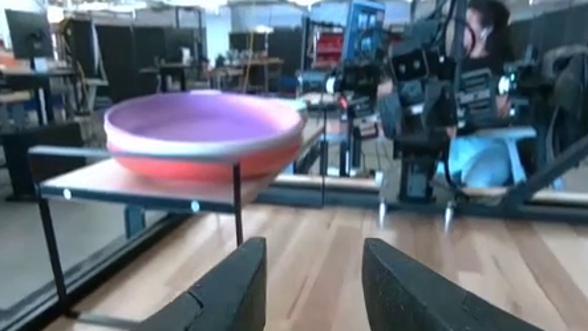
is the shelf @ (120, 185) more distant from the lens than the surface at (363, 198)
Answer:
no
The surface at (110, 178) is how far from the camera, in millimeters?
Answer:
403 millimeters from the camera.
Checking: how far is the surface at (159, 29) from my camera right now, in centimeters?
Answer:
447.1 centimeters, roughly.
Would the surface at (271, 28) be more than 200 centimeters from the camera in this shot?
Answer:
yes
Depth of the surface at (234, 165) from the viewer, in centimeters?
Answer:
Around 34.5 centimeters.
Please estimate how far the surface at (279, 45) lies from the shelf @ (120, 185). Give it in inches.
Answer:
About 172.9 inches apart.
